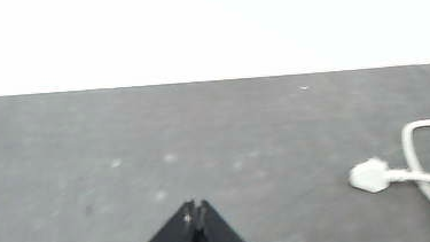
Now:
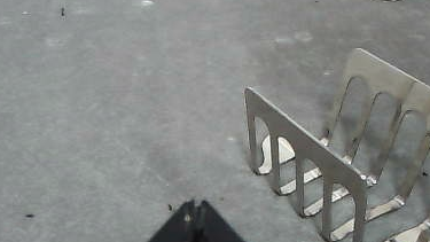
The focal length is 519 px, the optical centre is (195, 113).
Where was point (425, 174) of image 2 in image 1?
out of view
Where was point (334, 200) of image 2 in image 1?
out of view
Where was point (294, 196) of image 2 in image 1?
out of view
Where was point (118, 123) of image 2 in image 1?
out of view
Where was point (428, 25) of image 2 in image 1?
[404, 224]
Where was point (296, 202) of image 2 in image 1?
out of view
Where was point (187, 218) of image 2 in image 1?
on the gripper
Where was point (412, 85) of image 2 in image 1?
out of view
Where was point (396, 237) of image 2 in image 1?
out of view
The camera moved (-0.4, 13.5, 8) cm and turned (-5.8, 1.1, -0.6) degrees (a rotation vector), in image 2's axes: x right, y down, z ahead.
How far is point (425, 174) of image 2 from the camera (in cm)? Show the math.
Match in image 1: out of view, so can't triangulate
Estimated depth ≈ 30.1 cm
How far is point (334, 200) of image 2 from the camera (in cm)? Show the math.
Match in image 1: out of view, so can't triangulate
Estimated depth ≈ 28.0 cm
